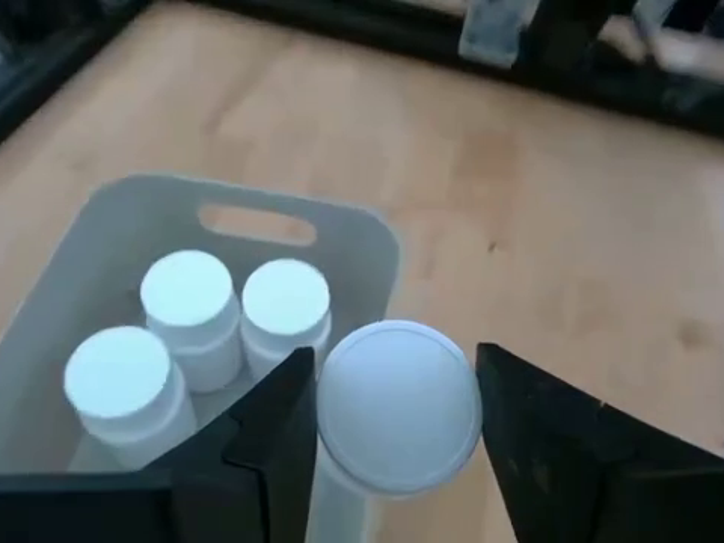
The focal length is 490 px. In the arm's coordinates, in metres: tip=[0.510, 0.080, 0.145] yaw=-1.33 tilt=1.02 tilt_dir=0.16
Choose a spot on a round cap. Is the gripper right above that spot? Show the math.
Round cap: pixel (397, 392)
Where the gripper would land: (391, 361)
Error right in the picture: about -0.001 m
Error up in the picture: about -0.011 m
Picture right, in the arm's axes = (cos(yaw), sin(yaw)) = (cos(-1.33), sin(-1.33)) = (0.238, -0.971)
Picture up, in the arm's axes = (-sin(yaw), cos(yaw)) = (0.971, 0.238)
Move = error right * picture right + error up * picture up = -0.001 * (0.238, -0.971) + (-0.011) * (0.971, 0.238) = (-0.011, -0.002) m
Target = tip + move = (0.510, 0.080) + (-0.011, -0.002) = (0.499, 0.078) m
Length of the move = sqrt((-0.011)^2 + (-0.002)^2) = 0.011 m
Lined up (within 0.02 m)? 0.011 < 0.02, so yes
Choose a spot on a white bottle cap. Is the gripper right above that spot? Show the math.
White bottle cap: pixel (189, 302)
Where the gripper would land: (391, 361)
Error right in the picture: about -0.065 m
Error up in the picture: about 0.060 m
Picture right, in the arm's axes = (cos(yaw), sin(yaw)) = (cos(-1.33), sin(-1.33)) = (0.238, -0.971)
Picture up, in the arm's axes = (-sin(yaw), cos(yaw)) = (0.971, 0.238)
Move = error right * picture right + error up * picture up = -0.065 * (0.238, -0.971) + 0.060 * (0.971, 0.238) = (0.043, 0.077) m
Target = tip + move = (0.510, 0.080) + (0.043, 0.077) = (0.553, 0.157) m
Length of the move = sqrt(0.043^2 + 0.077^2) = 0.088 m
Lined up (within 0.02 m)? 0.088 >= 0.02, so no
